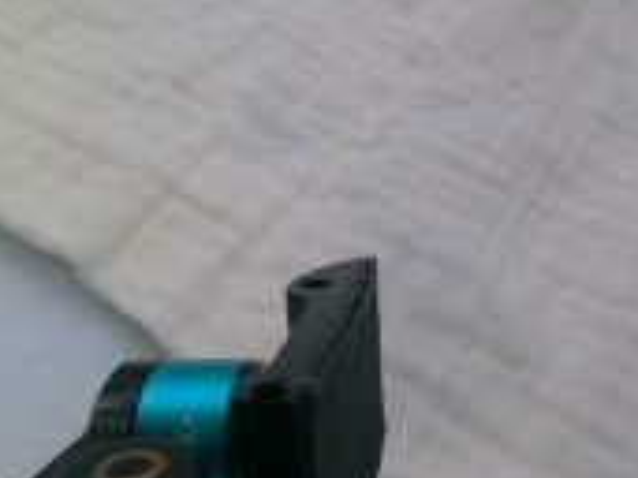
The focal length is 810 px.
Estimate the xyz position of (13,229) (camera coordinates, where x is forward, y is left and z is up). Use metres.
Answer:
(0.173, 0.058, 0.001)

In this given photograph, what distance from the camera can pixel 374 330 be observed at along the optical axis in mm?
103

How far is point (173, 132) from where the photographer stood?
191 millimetres

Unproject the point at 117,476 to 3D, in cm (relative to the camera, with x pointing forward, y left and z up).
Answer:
(7.0, 1.6, -2.0)

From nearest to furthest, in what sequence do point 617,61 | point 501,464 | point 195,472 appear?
point 195,472 → point 501,464 → point 617,61

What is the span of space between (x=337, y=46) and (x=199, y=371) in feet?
0.47

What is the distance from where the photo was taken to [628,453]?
13.9cm

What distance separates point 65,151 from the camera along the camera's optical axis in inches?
7.38

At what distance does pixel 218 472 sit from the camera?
0.08 m

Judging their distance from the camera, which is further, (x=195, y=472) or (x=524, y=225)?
(x=524, y=225)

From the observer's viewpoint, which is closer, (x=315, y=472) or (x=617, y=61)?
(x=315, y=472)

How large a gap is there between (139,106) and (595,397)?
0.393ft

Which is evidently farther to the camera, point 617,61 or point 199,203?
point 617,61

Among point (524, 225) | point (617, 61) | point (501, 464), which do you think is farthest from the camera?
point (617, 61)

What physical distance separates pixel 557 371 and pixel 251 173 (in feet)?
0.26

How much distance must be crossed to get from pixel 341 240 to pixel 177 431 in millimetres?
94

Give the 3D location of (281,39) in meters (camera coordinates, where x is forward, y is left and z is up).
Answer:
(0.213, 0.008, 0.050)

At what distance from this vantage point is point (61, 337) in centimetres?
15.7

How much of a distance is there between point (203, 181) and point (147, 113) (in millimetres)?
25

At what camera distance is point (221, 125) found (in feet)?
0.63

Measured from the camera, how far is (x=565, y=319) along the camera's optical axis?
15.8 cm

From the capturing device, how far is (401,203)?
0.18 meters

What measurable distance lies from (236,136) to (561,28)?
0.10 meters
